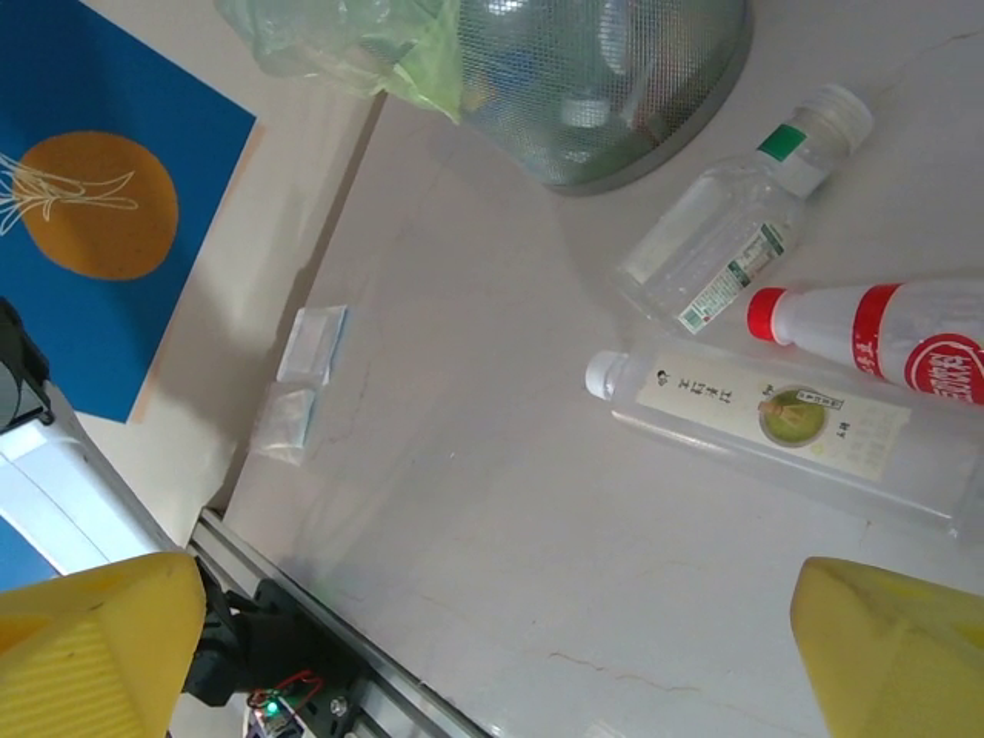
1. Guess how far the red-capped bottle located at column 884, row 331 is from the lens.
Around 270 millimeters
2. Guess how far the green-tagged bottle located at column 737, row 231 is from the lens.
Around 339 millimeters
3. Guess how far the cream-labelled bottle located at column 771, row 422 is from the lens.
Around 278 millimeters
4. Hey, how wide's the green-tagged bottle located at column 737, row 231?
Around 65 millimeters
